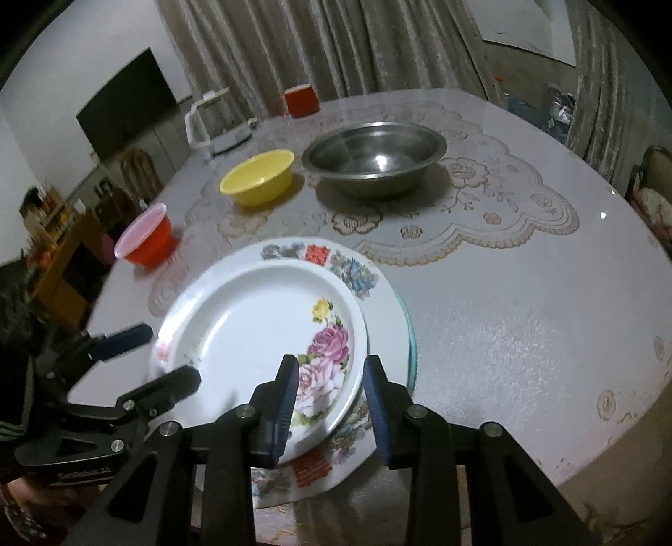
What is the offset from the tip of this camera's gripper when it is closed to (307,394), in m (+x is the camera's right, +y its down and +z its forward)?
(-0.015, 0.025, 0.022)

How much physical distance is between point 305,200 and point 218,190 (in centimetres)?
22.1

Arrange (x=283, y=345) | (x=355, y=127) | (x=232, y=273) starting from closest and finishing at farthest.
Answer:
1. (x=283, y=345)
2. (x=232, y=273)
3. (x=355, y=127)

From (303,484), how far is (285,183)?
33.4 cm

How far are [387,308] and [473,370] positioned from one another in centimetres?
7.7

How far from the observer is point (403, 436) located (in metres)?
0.070

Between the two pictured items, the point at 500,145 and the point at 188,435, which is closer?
the point at 188,435

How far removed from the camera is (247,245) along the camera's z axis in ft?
0.952

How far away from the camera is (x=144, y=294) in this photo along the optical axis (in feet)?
0.976

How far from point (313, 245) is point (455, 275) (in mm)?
120

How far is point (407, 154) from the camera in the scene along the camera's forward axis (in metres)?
0.298

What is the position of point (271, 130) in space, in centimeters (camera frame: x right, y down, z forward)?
(-15.9, -43.8, 58.3)

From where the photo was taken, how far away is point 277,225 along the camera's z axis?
0.975 feet

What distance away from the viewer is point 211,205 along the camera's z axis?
0.388 meters

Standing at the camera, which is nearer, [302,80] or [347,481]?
[347,481]

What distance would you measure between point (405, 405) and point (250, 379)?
12.1 cm

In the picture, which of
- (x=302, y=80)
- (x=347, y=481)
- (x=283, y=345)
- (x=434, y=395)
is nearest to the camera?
(x=347, y=481)

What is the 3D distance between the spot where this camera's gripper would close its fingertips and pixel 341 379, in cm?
2.4

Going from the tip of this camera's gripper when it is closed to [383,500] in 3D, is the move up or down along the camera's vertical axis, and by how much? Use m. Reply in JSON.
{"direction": "down", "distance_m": 0.089}

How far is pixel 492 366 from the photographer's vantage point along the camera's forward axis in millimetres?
149

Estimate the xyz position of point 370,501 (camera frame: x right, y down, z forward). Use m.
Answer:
(0.024, 0.127, 0.120)

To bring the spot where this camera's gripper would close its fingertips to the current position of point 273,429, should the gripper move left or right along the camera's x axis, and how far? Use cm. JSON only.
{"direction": "left", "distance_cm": 1.9}

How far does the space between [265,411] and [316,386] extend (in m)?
0.074

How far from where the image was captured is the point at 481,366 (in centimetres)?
15.1

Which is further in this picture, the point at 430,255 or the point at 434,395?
the point at 430,255

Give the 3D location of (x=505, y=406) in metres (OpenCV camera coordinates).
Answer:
(0.116, 0.074, 0.130)

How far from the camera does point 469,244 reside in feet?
0.700
